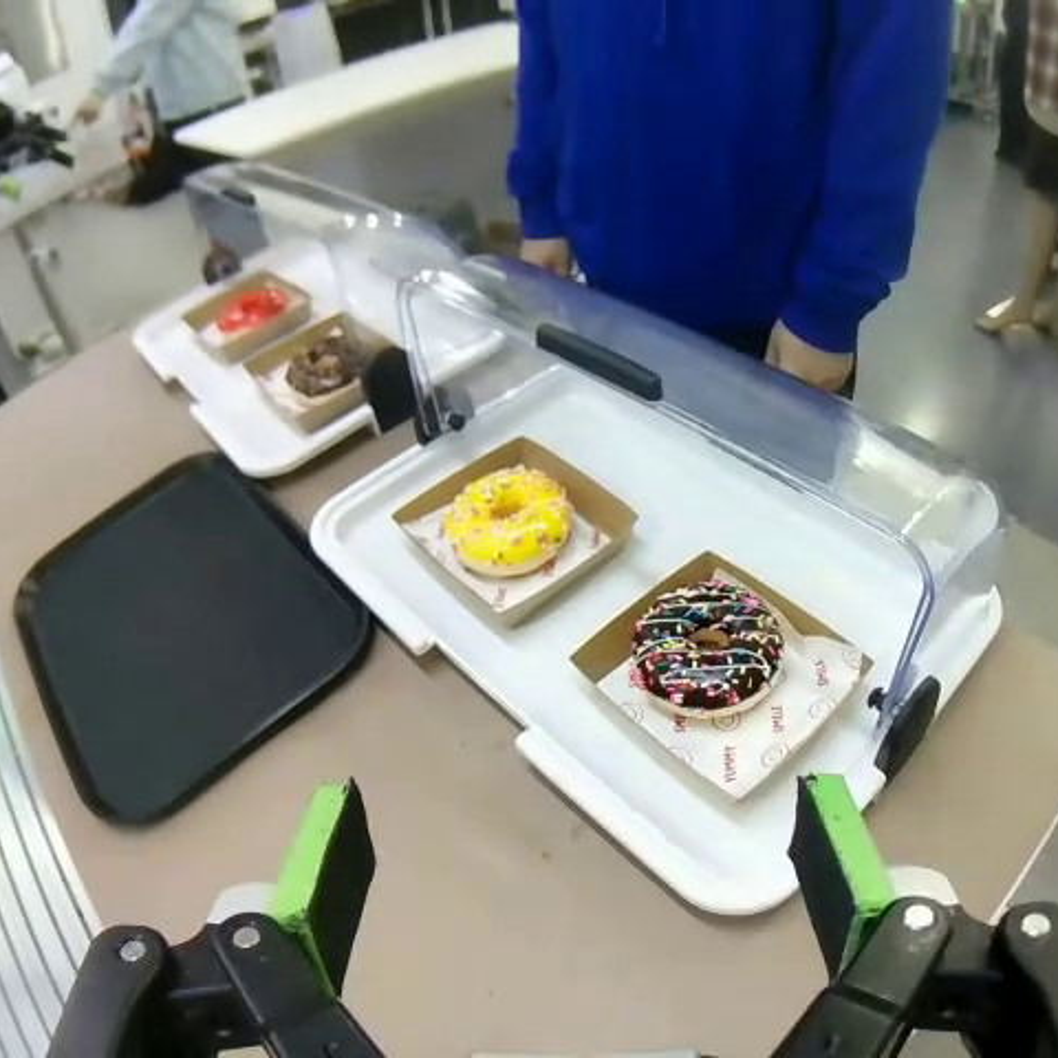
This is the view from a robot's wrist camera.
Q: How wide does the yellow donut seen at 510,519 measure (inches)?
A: 3.5
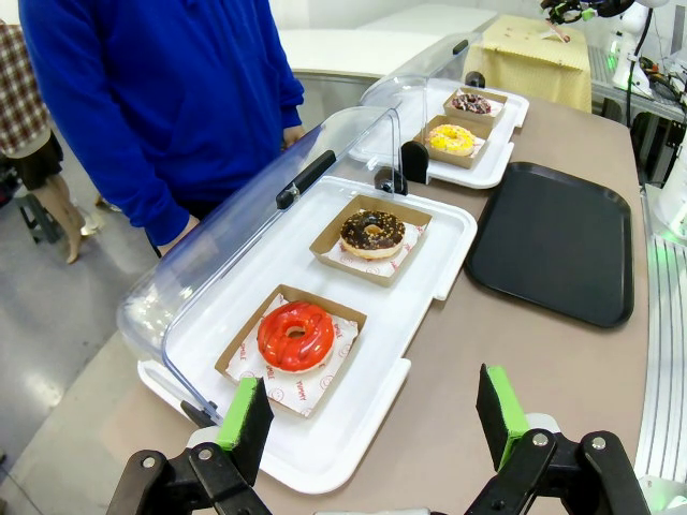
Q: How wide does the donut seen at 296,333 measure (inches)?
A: 3.5
